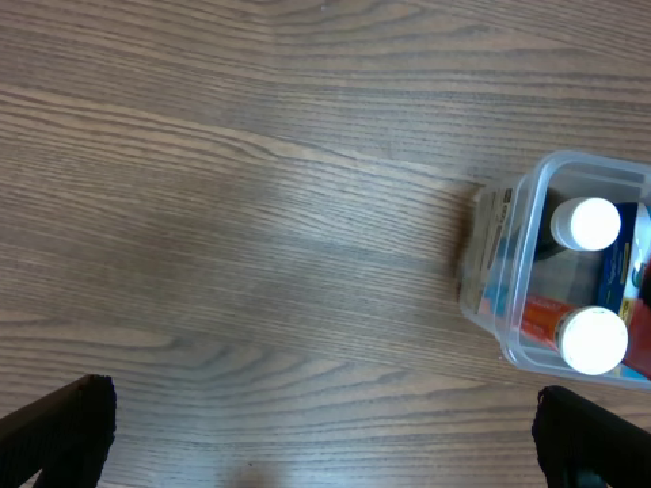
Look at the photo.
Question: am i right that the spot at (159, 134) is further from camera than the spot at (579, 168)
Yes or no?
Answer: yes

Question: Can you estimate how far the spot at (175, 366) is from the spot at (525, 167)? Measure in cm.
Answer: 31.7

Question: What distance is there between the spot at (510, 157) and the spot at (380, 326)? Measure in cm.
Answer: 17.1

